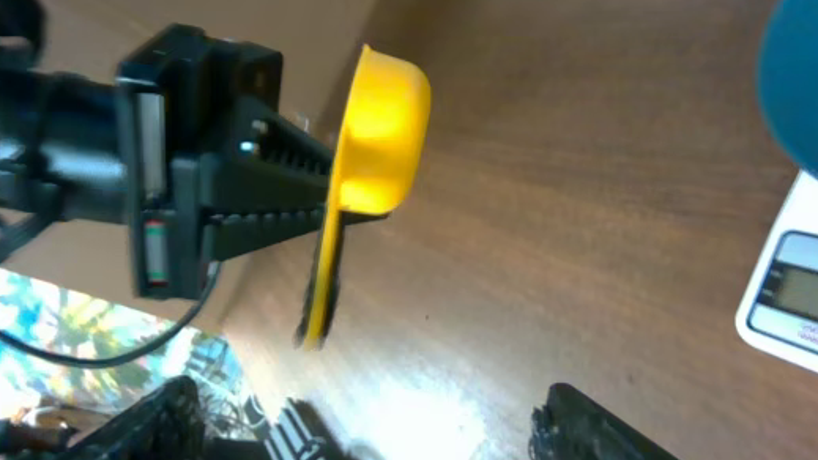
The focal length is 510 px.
- Work out how much the end effector should move sideways and vertically to point at the yellow scoop.
- right by 0.2 cm, up by 2.4 cm
- What is the lateral distance, with direction, from the gripper tips to the white scale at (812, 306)?
- right by 21.2 cm
- How much approach distance remains between the fingertips and the yellow scoop?
- 9.8 cm
